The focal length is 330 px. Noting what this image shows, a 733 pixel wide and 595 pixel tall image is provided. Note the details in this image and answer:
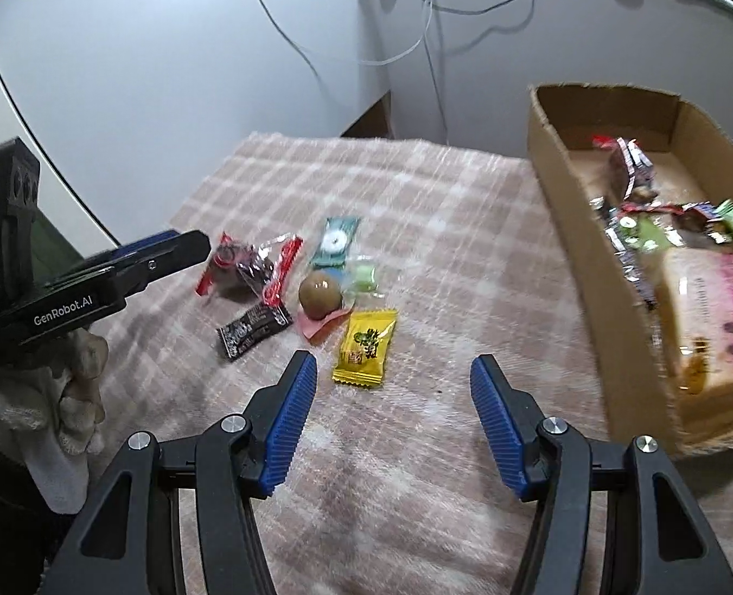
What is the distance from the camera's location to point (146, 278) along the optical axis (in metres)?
0.146

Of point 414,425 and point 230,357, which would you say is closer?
point 414,425

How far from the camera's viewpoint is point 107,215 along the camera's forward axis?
0.284 metres

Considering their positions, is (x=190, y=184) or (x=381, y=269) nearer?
(x=381, y=269)

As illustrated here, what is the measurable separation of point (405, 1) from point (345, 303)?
621 mm

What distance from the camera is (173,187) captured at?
0.349 meters

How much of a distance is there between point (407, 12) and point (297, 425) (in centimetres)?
70.2

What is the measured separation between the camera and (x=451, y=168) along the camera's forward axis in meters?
0.251

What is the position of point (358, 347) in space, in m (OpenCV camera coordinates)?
(-0.004, 0.027, 0.178)

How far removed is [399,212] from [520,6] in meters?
0.499

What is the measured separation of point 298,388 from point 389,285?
122 mm

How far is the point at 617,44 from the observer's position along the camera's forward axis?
309 mm

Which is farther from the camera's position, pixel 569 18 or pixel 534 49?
pixel 534 49

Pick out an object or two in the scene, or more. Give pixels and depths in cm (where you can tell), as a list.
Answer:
- checked blanket (416, 474): 14.4 cm
- cardboard box (567, 214): 16.5 cm
- large pink-printed bag (724, 311)

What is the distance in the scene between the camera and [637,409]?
9.5cm

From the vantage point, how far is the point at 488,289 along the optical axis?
186mm

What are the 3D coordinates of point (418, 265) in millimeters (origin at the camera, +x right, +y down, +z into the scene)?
(33, -20, 209)

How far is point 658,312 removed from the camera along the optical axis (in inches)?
4.50
